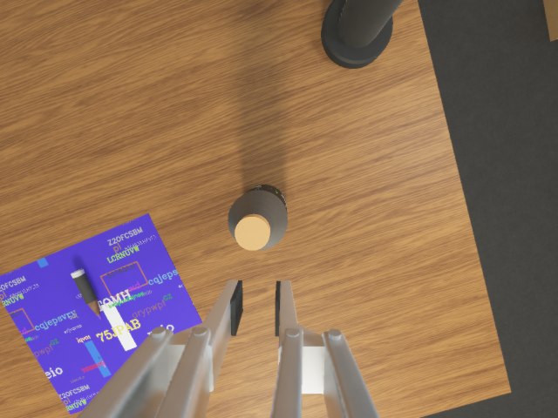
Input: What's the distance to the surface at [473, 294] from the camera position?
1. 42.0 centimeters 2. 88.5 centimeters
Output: 1
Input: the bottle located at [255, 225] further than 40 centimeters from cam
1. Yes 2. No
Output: 2
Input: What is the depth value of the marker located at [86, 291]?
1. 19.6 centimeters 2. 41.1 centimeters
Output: 2
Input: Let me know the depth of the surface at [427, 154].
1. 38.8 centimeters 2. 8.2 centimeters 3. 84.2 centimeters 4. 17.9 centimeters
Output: 1
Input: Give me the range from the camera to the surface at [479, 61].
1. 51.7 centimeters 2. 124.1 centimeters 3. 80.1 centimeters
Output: 2
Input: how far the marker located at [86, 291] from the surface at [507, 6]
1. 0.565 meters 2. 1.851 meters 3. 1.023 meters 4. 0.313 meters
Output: 2
